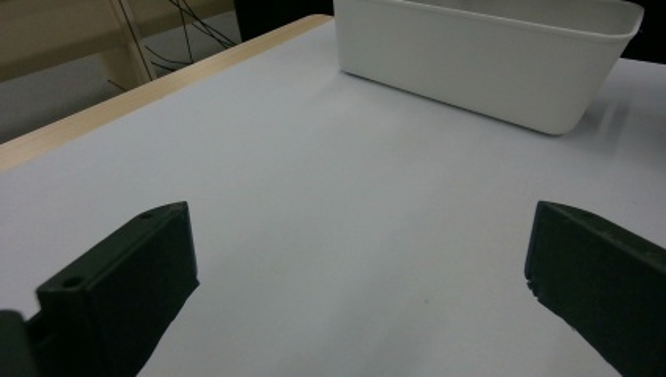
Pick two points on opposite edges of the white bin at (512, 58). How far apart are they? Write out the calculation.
Real size ≈ 26.1 cm
Opposite edges: (341, 67), (611, 67)
Size in the image = 611 - 341 = 270 px
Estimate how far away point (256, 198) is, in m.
0.268
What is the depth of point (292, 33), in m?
0.560
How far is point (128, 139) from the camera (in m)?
0.330
